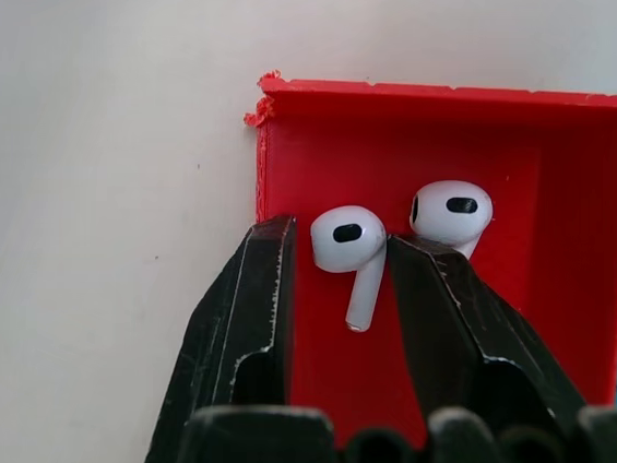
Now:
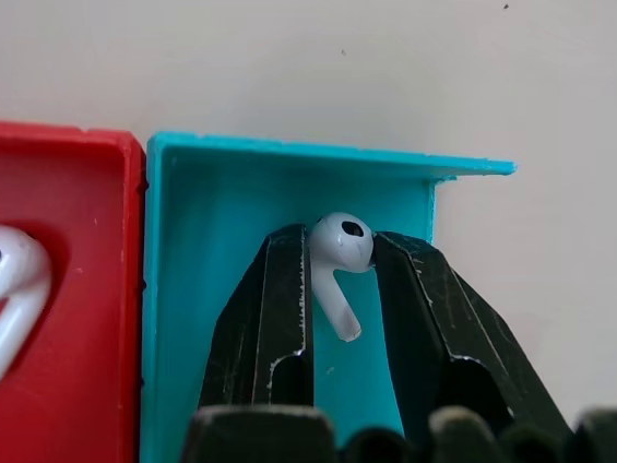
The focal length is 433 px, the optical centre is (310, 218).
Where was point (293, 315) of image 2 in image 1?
on the gripper
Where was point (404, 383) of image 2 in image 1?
on the gripper
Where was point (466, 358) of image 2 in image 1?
on the gripper
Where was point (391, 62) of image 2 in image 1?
out of view
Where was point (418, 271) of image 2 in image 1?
on the gripper
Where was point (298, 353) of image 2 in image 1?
on the gripper
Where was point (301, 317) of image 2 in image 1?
on the gripper
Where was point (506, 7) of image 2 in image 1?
out of view
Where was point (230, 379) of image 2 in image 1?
on the gripper
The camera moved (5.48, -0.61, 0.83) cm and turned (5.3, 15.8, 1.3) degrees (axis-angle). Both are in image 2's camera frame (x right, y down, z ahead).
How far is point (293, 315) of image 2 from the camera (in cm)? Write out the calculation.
Same point in image 1: it moves with the camera, so can't triangulate
Depth ≈ 6.5 cm
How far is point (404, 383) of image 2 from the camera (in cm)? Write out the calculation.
Same point in image 1: it moves with the camera, so can't triangulate
Depth ≈ 7.4 cm
